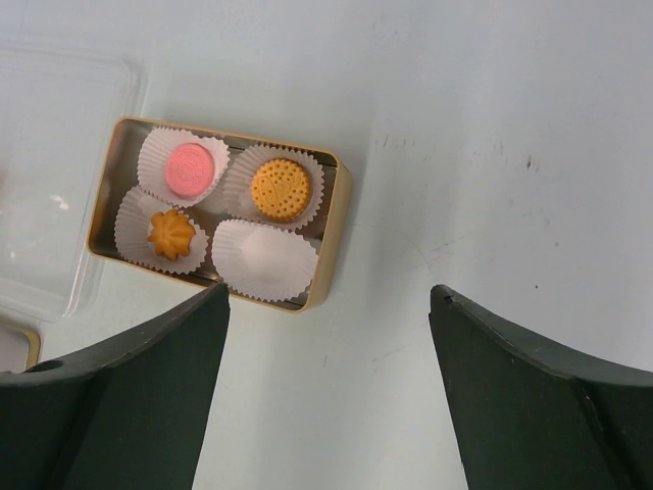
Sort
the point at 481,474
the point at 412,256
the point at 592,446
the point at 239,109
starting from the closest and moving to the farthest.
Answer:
the point at 592,446 < the point at 481,474 < the point at 412,256 < the point at 239,109

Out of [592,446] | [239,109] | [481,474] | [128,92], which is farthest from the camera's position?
[128,92]

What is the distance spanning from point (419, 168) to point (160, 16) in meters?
0.28

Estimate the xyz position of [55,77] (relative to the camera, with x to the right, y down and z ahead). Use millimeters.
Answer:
(-274, -169, 393)

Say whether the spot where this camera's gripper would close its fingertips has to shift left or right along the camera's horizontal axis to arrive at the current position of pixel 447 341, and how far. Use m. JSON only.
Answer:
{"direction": "right", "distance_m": 0.038}

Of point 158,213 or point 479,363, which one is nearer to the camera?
point 479,363

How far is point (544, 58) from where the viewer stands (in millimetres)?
288

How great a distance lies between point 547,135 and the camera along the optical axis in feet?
0.93

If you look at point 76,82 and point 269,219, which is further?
point 76,82

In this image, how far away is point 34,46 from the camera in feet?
1.32

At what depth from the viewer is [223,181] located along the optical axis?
324 mm

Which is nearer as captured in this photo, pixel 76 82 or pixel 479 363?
pixel 479 363

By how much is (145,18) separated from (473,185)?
0.34 metres

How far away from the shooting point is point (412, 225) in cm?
30.2

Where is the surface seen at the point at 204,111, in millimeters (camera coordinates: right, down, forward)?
(-112, -119, 351)

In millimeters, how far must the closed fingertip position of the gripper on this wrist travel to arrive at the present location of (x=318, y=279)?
133

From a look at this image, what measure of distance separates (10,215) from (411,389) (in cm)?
41.6

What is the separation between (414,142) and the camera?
30.6cm

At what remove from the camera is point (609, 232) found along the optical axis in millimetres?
271

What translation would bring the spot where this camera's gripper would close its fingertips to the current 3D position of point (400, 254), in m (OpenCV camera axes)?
(0.054, -0.011, 0.154)

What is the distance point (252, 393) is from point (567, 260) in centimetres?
25.9

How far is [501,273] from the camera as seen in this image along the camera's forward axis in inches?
11.25

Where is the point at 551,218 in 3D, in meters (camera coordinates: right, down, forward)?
(0.156, -0.020, 0.280)

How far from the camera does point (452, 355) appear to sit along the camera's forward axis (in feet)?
0.40

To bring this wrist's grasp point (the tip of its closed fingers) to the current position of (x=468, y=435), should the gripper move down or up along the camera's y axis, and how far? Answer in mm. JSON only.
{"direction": "down", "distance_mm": 34}

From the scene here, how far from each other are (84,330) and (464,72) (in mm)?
396

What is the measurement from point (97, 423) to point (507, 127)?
304 millimetres
